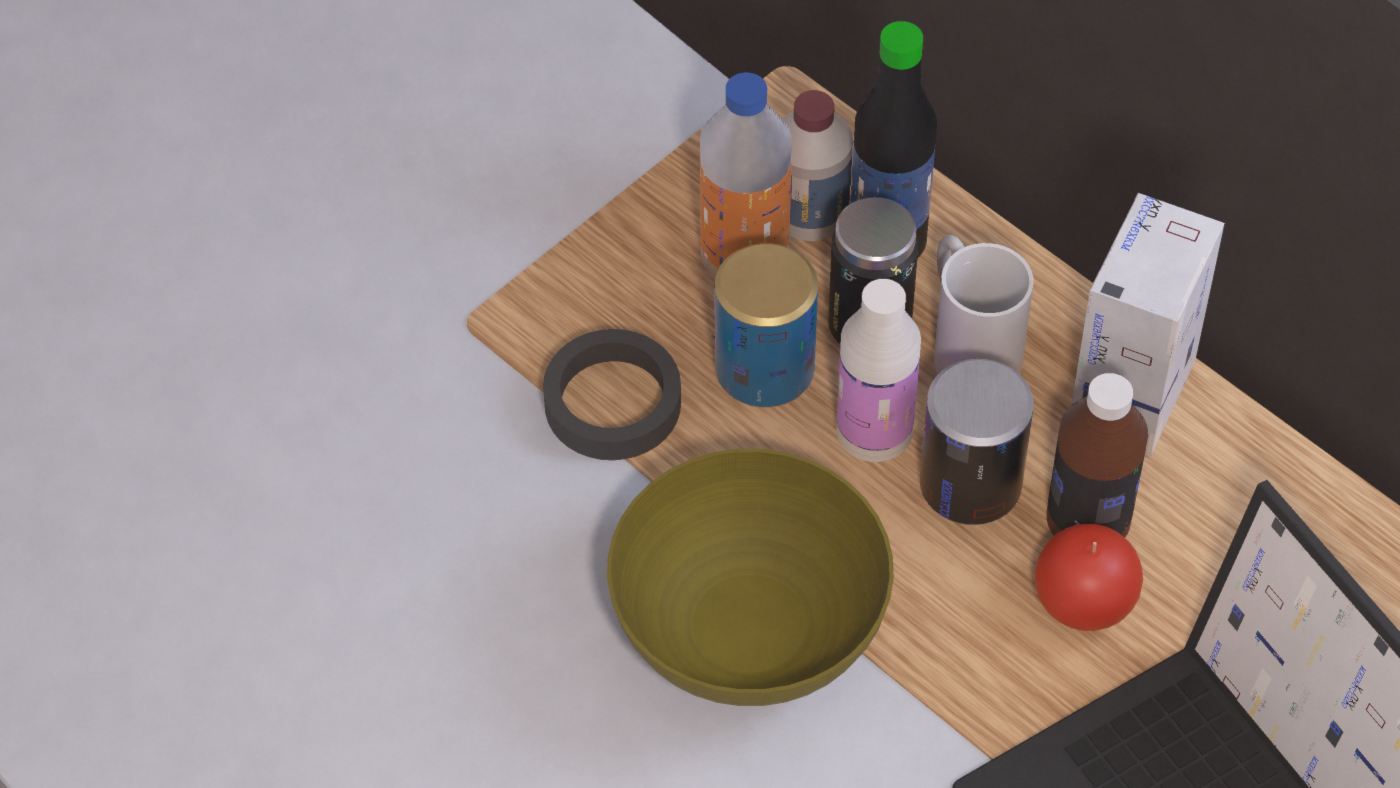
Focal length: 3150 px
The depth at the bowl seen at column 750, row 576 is 2.23 m.
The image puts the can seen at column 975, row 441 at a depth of 2.17 m.
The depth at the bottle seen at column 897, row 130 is 2.27 m.
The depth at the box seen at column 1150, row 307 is 2.16 m.
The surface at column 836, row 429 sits 2.30 m from the camera.
